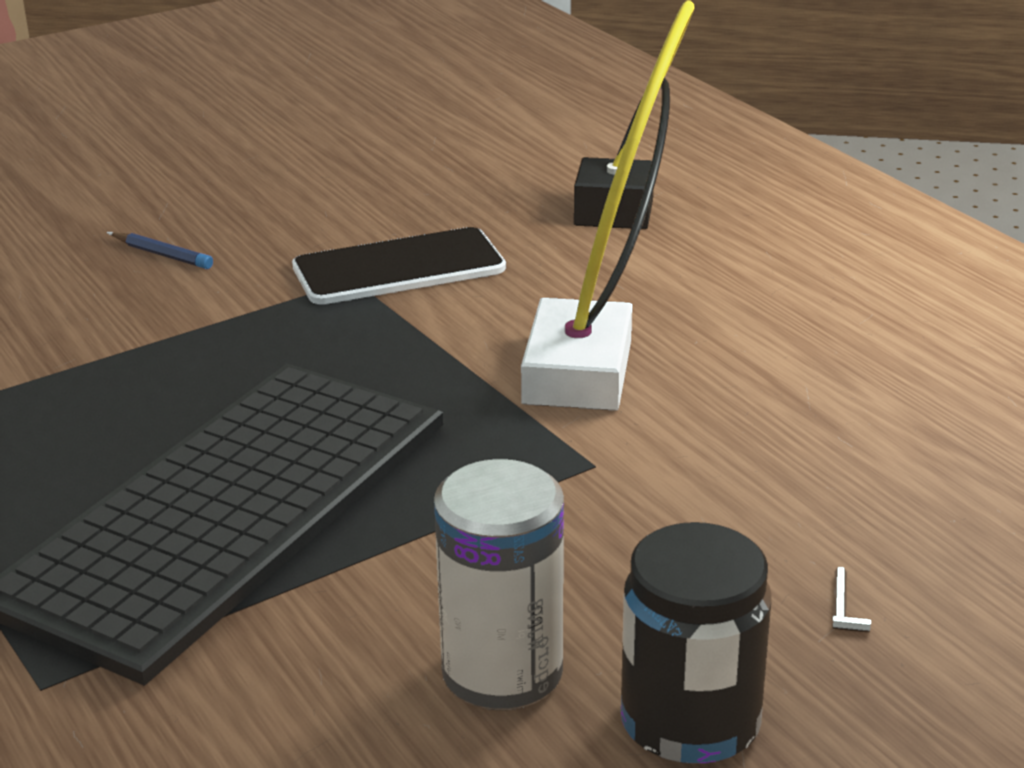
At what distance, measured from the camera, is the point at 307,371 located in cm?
118.1

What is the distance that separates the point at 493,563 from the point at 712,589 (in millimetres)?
110

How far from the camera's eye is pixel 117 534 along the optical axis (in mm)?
1018

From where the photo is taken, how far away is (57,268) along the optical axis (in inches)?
53.24

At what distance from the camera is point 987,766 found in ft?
2.839

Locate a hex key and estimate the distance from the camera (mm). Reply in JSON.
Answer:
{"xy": [841, 606], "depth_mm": 967}

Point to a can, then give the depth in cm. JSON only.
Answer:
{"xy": [500, 583], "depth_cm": 85.6}

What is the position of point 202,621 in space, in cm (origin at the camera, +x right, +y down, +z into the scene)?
(-17.4, 13.3, 95.4)

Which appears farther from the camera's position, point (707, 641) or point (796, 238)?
point (796, 238)

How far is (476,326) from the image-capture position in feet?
4.143

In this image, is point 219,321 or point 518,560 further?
point 219,321

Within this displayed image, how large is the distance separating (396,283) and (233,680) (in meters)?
0.449

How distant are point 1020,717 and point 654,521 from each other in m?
0.254

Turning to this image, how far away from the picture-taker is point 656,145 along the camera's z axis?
1.231m

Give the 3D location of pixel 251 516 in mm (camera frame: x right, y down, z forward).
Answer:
(-158, 80, 1029)

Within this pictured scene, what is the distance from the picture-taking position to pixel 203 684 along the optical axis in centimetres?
92.7

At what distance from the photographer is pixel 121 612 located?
0.952 meters

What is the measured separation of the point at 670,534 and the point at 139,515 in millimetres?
351

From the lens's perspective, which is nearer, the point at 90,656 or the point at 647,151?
the point at 90,656
